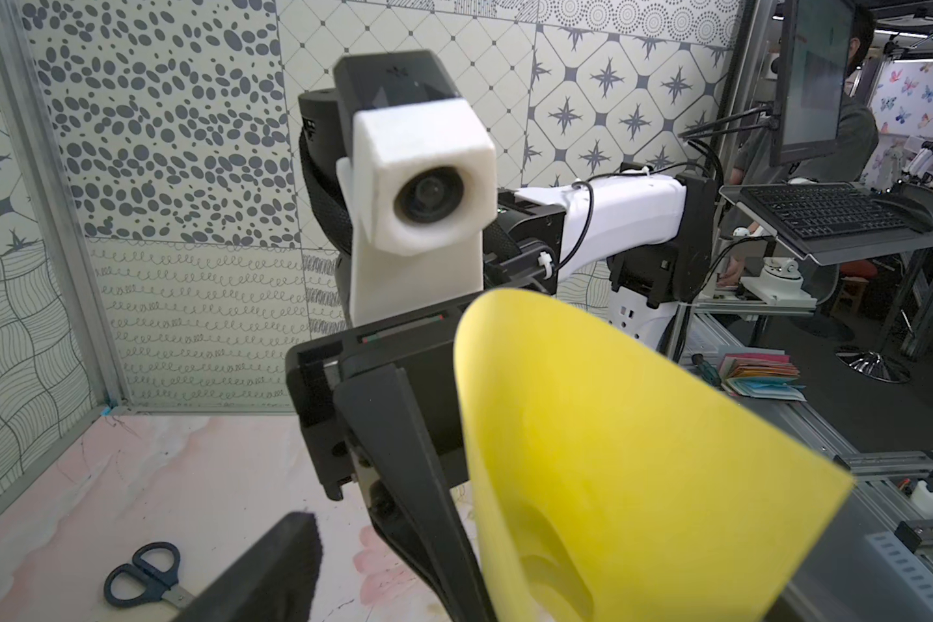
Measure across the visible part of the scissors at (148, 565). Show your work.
True size ≈ 6.8 cm
Edges: (148, 602), (149, 543)
Size in pixels = sqrt((149 - 148)^2 + (602 - 543)^2) = 59 px
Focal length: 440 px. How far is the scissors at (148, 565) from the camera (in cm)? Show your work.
Depth = focal length * true size / size in pixels = 440 * 6.8 / 59 = 50.7 cm
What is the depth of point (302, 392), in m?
0.151
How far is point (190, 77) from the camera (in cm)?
61.5
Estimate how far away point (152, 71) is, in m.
0.608
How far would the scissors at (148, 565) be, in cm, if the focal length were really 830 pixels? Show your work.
Depth = focal length * true size / size in pixels = 830 * 6.8 / 59 = 95.7 cm
